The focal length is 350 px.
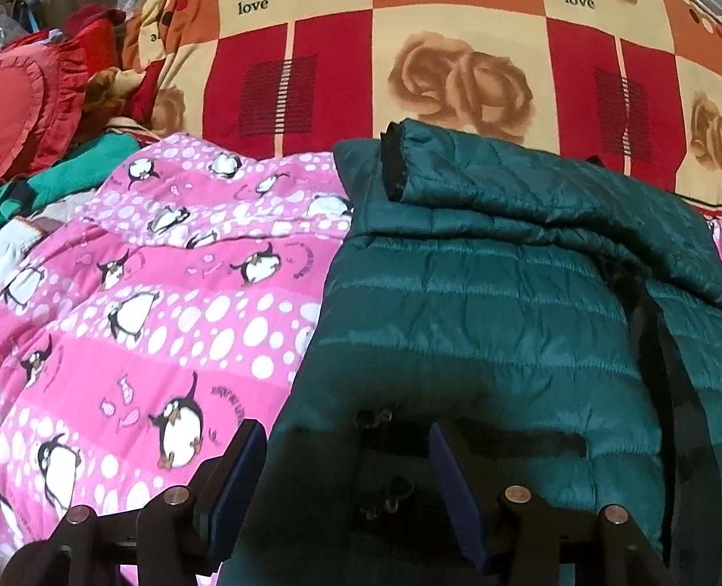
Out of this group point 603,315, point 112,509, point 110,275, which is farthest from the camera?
point 110,275

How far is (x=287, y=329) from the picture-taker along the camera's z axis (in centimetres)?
20.9

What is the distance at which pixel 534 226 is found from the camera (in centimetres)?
23.3

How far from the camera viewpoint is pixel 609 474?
119mm

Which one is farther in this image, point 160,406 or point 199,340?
point 199,340

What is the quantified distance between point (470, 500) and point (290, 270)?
205 millimetres

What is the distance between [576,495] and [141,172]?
50.5 cm

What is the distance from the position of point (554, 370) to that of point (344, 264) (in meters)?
0.142

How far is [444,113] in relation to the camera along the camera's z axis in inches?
16.48

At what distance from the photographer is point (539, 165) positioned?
0.855 feet

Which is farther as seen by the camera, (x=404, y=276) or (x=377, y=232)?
(x=377, y=232)

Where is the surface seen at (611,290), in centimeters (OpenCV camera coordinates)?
(18.7, -0.8, 21.7)

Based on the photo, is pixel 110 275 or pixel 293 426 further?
pixel 110 275

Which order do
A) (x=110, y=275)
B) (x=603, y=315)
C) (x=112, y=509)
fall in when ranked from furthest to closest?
(x=110, y=275)
(x=603, y=315)
(x=112, y=509)

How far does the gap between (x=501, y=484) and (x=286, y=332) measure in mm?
158

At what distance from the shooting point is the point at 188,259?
0.984ft

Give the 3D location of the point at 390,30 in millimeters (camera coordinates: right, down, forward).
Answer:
(44, -376, 402)

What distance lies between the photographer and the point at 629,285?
21.3 centimetres

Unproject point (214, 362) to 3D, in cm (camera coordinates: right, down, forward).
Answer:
(-8.9, 4.0, 19.8)

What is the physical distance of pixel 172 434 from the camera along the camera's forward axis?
16.7 centimetres

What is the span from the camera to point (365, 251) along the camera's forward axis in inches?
9.26

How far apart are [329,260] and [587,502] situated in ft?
0.746

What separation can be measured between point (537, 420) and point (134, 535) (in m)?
0.166
